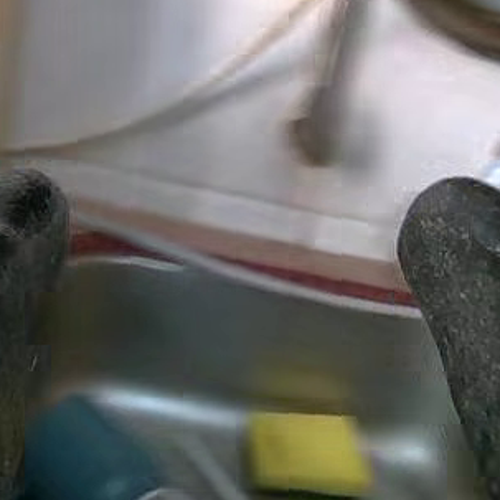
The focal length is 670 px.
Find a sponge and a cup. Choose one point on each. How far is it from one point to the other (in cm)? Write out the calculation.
Sponge: pixel (306, 452), depth ≈ 55.4 cm
Cup: pixel (84, 474), depth ≈ 45.0 cm
Difference across the image ≈ 17.3 cm
Depth difference = 55.4 − 45.0 = 10.4 cm
Total distance = √(difference across the image² + depth difference²) = √(17.3² + 10.4²) = 20.2 cm
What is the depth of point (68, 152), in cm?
64.2
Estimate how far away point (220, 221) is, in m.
0.654
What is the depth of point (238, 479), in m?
0.551
